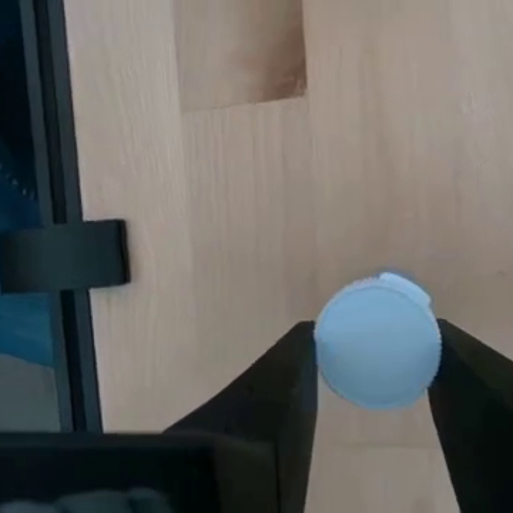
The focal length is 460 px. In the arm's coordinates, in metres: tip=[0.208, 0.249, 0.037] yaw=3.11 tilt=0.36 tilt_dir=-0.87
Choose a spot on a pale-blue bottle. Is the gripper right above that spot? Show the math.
Pale-blue bottle: at (378, 346)
Spot straight below the gripper: (368, 337)
Gap right in the image ~ 0.005 m
Gap up in the image ~ 0.002 m
Image right, in the arm's axes = (cos(yaw), sin(yaw)) = (cos(3.11), sin(3.11)) = (-1.000, 0.032)
Image up, in the arm's axes = (-sin(yaw), cos(yaw)) = (-0.032, -1.000)
Move = gap right * image right + gap up * image up = 0.005 * (-1.000, 0.032) + 0.002 * (-0.032, -1.000) = (-0.005, -0.002) m
Target = tip + move = (0.208, 0.249) + (-0.005, -0.002) = (0.203, 0.247) m
Distance to move = sqrt((-0.005)**2 + (-0.002)**2) = 0.005 m
Lined up (within 0.02 m)? 0.005 < 0.02, so yes
